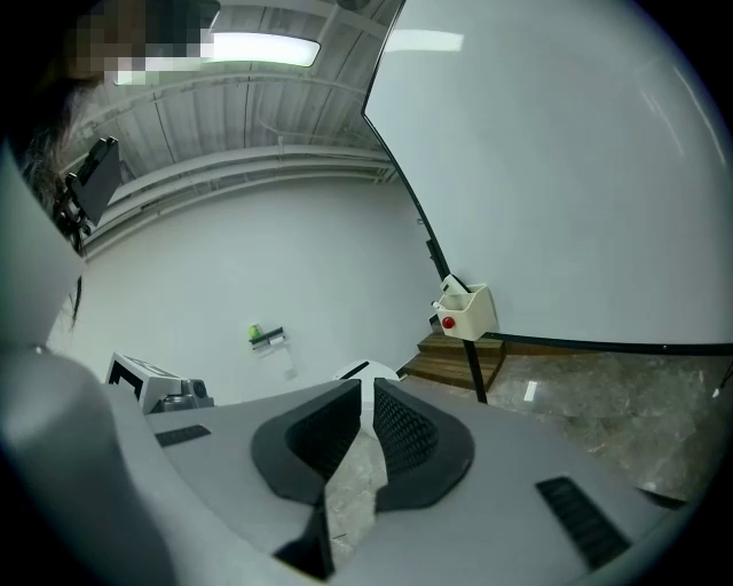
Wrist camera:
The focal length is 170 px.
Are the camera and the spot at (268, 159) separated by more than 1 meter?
Yes.
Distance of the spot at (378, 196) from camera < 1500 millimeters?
No.
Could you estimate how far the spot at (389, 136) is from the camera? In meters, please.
0.452 meters.
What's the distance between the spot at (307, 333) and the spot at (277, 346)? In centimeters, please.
27.9 centimeters.
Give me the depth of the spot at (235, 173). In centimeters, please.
113.7 centimeters.
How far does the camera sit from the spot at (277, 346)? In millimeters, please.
1341 millimeters.
